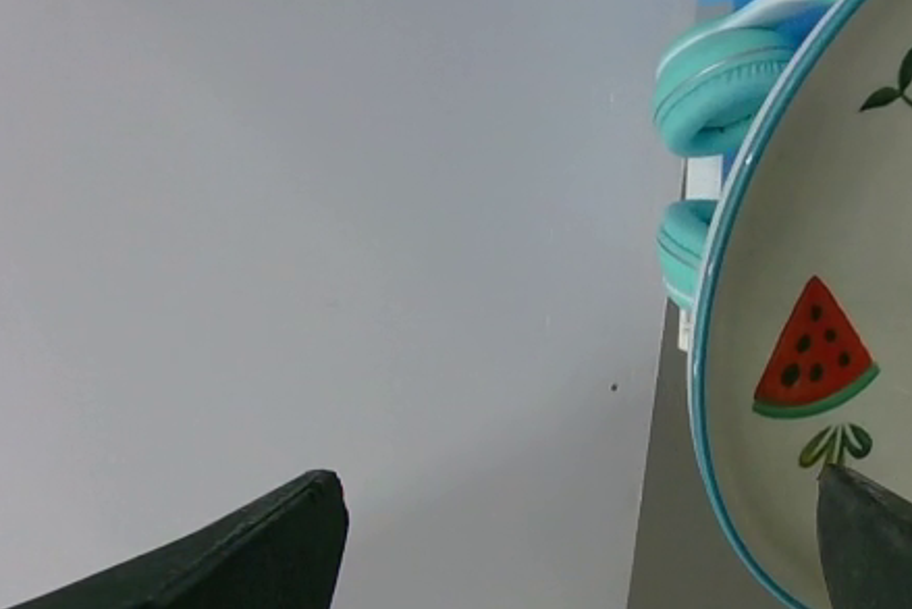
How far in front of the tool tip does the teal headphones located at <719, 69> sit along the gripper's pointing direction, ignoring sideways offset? 0.314 m.
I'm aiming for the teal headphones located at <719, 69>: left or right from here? Right.
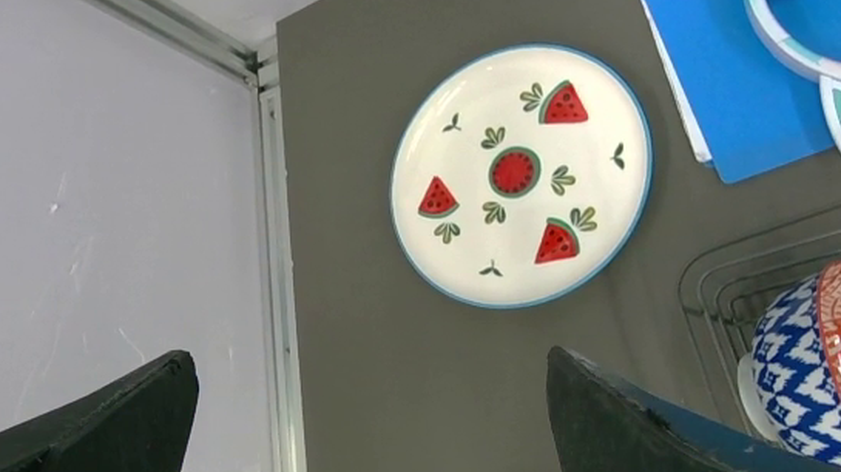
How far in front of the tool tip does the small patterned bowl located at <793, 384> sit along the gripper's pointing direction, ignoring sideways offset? 0.068 m.
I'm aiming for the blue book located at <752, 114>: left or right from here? Right.
